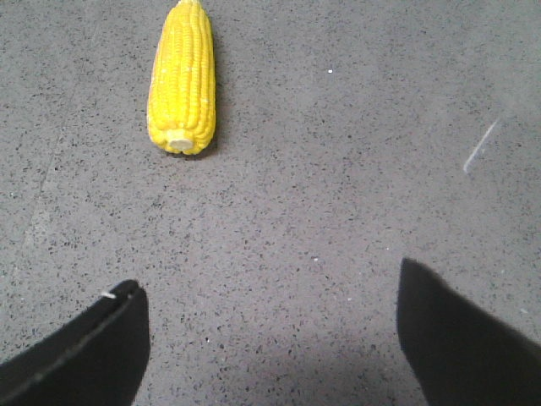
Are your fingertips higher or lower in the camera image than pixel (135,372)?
Higher
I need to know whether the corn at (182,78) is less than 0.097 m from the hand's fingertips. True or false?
False
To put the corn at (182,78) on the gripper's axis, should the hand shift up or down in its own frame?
Up
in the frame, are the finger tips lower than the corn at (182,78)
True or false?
True
